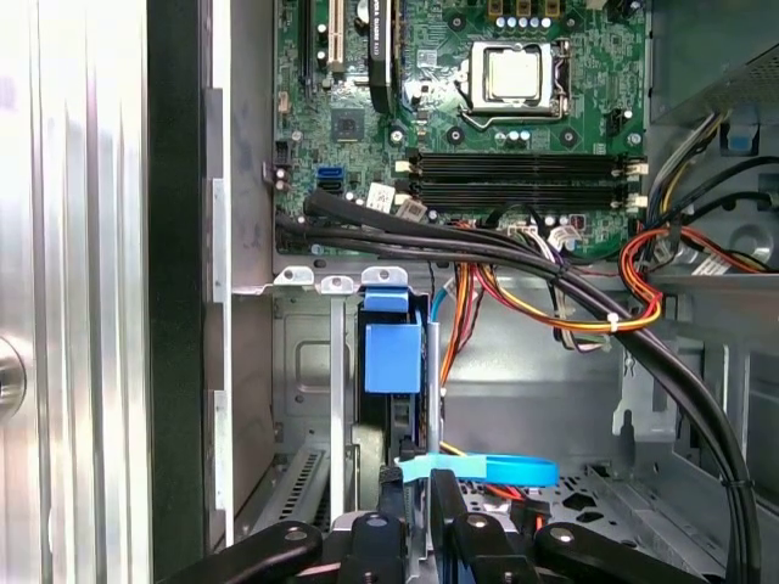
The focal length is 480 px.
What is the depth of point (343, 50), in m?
0.316
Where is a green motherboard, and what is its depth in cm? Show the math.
Pixel: (329, 122)
Endpoints: (276, 108), (643, 108)
Span in the image = 643 - 276 = 367 px
Physical span ~ 24.5 cm
Distance = focal length * physical span / span in the image = 480 * 24.5 / 367 = 32.0 cm
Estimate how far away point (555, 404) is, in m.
0.342
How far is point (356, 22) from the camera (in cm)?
31.4
